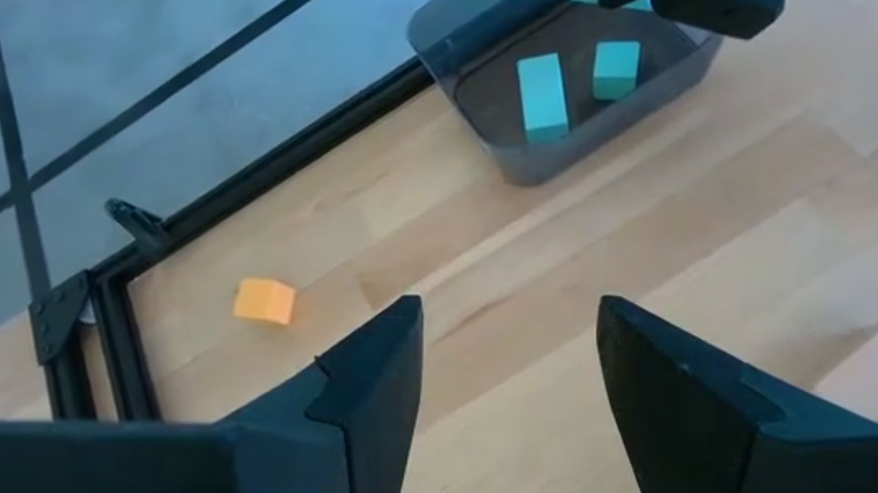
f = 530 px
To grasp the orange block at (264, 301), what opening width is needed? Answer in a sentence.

Edge to edge, the orange block at (264, 301) spans 4.3 centimeters.

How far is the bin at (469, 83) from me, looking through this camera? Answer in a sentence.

The bin at (469, 83) has a depth from the camera of 44.1 centimeters.

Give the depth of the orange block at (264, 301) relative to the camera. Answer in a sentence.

The distance between the lens and the orange block at (264, 301) is 38.9 centimeters.

